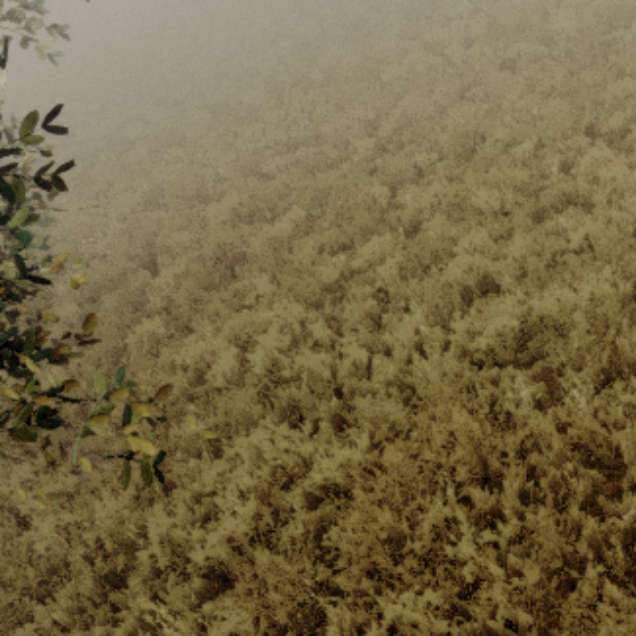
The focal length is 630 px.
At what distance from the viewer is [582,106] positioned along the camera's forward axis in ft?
27.2

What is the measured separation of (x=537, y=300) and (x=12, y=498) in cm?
587

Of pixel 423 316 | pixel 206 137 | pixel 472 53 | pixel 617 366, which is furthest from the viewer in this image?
pixel 206 137

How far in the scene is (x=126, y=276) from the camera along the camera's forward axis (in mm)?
11033

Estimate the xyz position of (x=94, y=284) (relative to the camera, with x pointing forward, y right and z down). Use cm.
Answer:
(1118, -376, -67)

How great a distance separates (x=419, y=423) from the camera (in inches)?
223

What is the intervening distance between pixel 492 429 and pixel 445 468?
51 cm

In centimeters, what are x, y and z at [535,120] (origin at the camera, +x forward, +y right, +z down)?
(906, 337, -306)

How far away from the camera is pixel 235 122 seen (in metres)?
15.2

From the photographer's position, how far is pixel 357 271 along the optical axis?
8263 millimetres

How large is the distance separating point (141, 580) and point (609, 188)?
6.02 meters

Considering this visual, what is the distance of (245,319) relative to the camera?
8.30 meters

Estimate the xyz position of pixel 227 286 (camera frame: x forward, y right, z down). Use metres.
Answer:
(8.90, -1.22, -0.50)

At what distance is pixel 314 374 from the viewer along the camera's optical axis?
22.7 ft

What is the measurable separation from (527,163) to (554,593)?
18.8ft

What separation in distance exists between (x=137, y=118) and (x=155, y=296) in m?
12.1

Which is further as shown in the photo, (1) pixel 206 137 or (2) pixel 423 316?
(1) pixel 206 137

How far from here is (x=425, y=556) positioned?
15.7ft

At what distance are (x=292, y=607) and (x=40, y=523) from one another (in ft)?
9.96

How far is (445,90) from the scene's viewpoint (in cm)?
1096

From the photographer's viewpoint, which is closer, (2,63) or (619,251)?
(2,63)

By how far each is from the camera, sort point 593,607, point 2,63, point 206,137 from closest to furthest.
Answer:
1. point 2,63
2. point 593,607
3. point 206,137

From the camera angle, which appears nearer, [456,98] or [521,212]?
[521,212]
